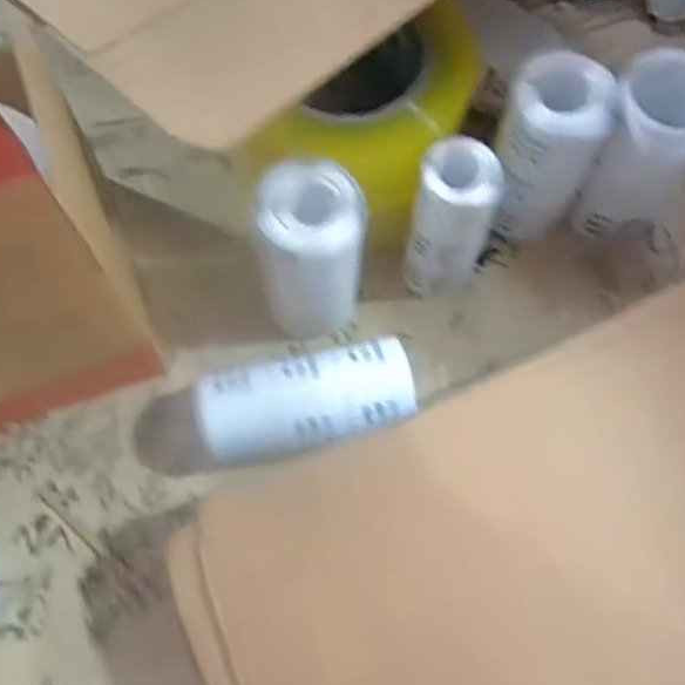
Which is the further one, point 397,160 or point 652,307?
point 397,160

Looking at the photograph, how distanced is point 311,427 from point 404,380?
0.156 ft

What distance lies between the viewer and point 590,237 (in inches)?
16.44

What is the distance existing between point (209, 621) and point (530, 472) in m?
0.149

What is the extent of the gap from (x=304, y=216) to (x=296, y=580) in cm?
15.0

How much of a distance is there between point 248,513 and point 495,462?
0.109 m

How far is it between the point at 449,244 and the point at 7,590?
256mm

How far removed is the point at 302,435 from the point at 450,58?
19.6 cm

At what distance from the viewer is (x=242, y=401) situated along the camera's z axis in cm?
34.3

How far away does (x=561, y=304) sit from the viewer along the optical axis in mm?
409

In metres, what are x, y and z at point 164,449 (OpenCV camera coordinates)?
(-0.087, 0.053, 0.374)

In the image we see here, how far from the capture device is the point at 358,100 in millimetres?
359

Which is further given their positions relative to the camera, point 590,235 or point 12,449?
point 590,235

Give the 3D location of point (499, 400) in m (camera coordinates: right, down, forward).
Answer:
(0.069, 0.026, 0.333)

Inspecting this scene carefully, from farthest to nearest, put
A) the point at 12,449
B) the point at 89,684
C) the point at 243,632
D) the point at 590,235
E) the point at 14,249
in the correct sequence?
the point at 590,235 → the point at 12,449 → the point at 89,684 → the point at 243,632 → the point at 14,249

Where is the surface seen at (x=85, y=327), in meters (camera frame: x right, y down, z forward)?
(-0.106, -0.006, 0.316)

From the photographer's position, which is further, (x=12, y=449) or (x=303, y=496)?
(x=12, y=449)

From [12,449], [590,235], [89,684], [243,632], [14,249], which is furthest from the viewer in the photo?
[590,235]

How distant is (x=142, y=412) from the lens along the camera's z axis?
380mm

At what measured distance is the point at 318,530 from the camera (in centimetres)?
31.7

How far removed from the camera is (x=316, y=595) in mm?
310

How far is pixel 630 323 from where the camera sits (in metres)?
0.346

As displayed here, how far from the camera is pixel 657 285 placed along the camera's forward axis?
0.412 m
